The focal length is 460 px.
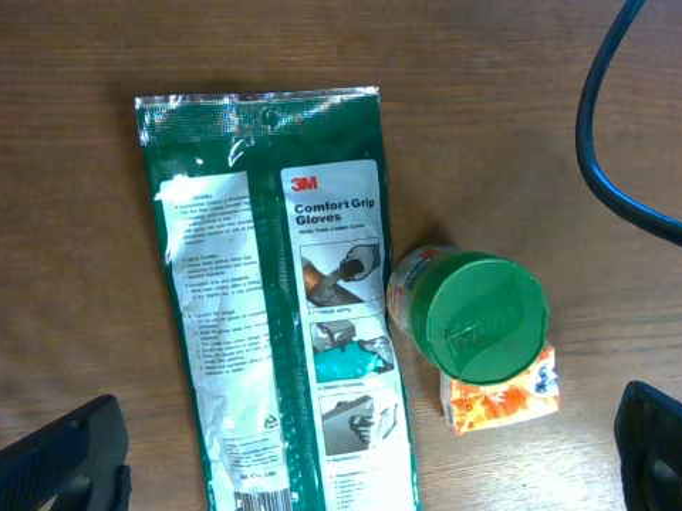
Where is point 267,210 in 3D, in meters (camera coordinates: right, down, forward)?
(-0.043, -0.026, 0.275)

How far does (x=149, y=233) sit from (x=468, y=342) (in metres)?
0.194

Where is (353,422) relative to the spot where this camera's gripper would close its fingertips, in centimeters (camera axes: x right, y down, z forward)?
(0.5, 7.2, 19.7)

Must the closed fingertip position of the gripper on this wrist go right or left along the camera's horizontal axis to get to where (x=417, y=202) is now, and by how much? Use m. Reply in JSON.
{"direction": "right", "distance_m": 0.047}

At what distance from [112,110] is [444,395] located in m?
0.270

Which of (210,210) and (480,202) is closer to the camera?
(210,210)

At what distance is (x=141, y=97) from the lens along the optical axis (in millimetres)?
273

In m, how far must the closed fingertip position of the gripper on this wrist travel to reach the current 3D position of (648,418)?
0.054

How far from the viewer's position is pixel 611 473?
83mm

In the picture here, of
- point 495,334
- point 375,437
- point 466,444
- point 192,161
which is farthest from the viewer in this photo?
point 466,444

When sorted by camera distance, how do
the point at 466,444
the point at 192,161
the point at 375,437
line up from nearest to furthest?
1. the point at 192,161
2. the point at 375,437
3. the point at 466,444

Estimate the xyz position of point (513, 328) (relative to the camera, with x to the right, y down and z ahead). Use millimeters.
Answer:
(87, 37, 227)

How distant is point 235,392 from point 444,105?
0.223m

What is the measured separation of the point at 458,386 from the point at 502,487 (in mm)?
103

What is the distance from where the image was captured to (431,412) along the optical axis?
0.316 m

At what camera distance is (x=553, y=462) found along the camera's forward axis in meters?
0.332

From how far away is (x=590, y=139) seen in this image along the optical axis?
1.004 ft

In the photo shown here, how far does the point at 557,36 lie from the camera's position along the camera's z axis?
0.990ft

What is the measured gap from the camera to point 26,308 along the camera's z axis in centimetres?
27.6

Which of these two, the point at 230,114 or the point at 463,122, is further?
the point at 463,122

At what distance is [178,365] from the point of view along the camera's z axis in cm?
29.1

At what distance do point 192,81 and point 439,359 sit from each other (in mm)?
212

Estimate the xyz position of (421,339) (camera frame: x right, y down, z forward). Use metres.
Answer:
(0.040, 0.042, 0.227)

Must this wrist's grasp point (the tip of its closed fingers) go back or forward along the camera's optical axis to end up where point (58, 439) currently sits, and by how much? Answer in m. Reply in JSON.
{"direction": "back", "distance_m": 0.018}

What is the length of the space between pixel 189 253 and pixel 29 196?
0.318ft

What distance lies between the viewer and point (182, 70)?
0.901 ft

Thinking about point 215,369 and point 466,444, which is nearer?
point 215,369
